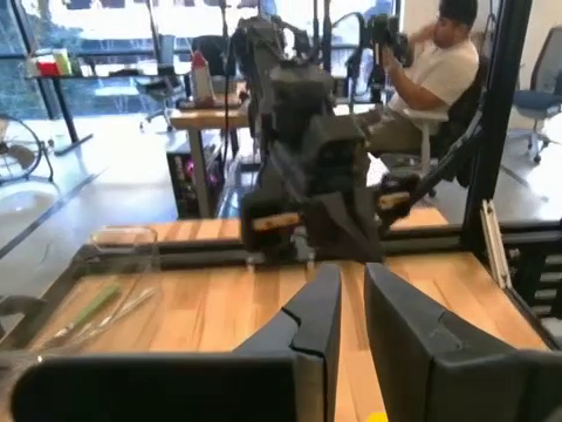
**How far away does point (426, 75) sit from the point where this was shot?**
1.963 m

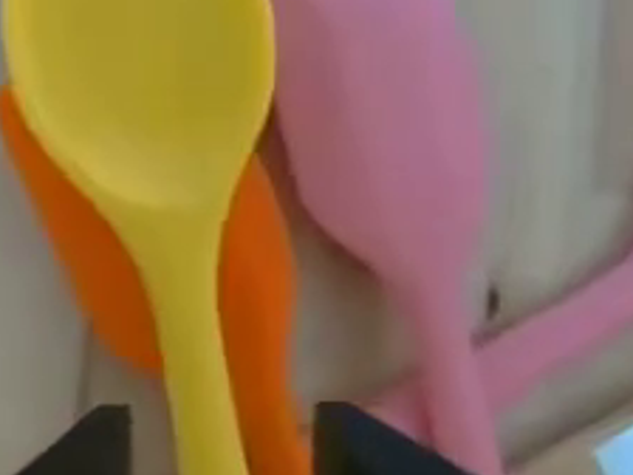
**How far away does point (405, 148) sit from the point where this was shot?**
0.174 m

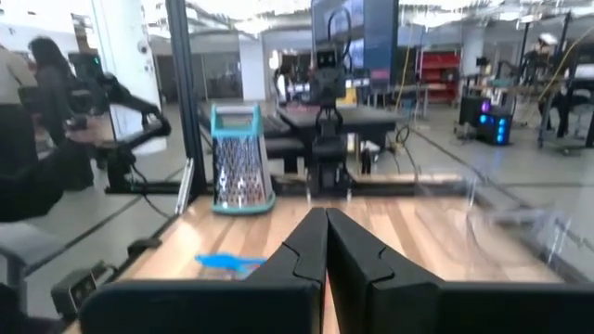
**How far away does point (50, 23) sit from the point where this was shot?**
3.221 m

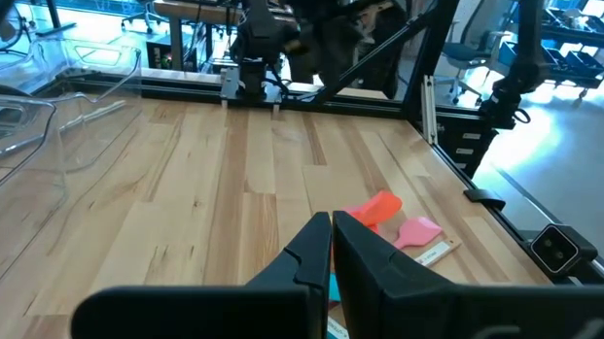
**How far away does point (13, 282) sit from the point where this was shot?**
0.275 m

